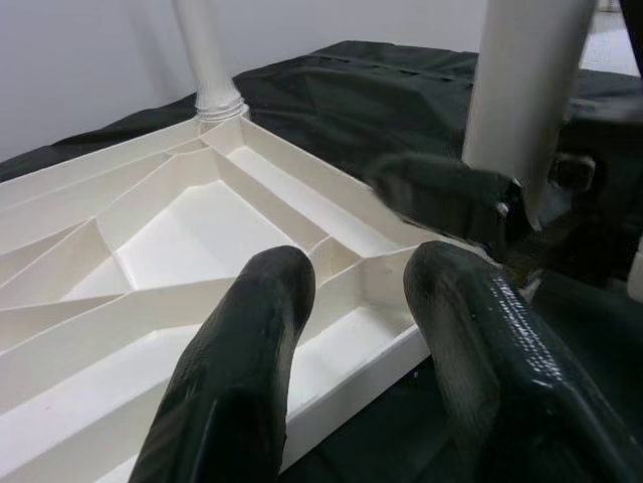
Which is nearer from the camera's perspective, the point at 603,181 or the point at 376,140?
the point at 603,181

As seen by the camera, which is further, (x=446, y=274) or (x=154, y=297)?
(x=154, y=297)

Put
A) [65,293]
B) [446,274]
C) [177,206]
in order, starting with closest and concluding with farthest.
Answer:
1. [446,274]
2. [65,293]
3. [177,206]

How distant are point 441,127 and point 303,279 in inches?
12.57

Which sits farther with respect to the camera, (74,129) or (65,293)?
(74,129)

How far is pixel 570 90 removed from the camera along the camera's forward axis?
14.6cm

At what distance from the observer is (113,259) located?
0.265 m

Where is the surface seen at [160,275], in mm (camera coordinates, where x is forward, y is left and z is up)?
(252, 104, -21)

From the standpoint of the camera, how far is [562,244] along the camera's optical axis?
143mm

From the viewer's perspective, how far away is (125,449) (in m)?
0.160

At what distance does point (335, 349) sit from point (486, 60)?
0.137 meters

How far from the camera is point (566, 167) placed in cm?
14.8

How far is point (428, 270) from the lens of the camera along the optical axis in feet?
0.284

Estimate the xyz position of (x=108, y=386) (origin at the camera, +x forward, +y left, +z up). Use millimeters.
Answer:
(187, 101, -67)

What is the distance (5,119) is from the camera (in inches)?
16.49

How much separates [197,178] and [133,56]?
0.251m

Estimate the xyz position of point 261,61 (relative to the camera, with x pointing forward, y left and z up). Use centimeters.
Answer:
(58.2, 9.5, 25.6)

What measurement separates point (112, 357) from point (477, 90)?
204 millimetres

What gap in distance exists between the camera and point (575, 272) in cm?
14.8

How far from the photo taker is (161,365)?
0.195 meters

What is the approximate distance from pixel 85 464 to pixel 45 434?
3.7cm

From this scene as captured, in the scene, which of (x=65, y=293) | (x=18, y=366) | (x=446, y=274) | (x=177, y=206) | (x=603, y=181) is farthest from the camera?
(x=177, y=206)

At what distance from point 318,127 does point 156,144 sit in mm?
149
